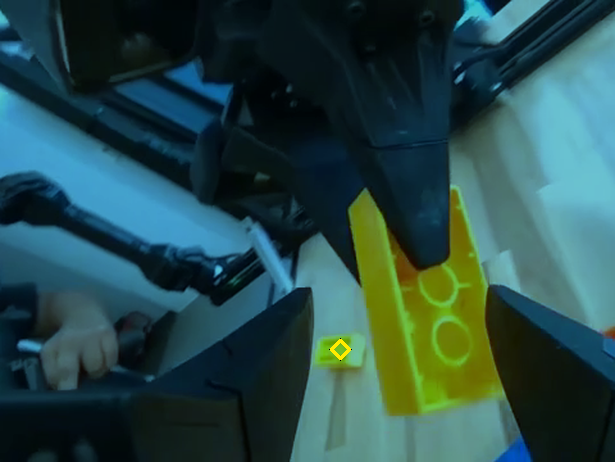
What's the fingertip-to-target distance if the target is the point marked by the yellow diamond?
That's about 15.4 inches.
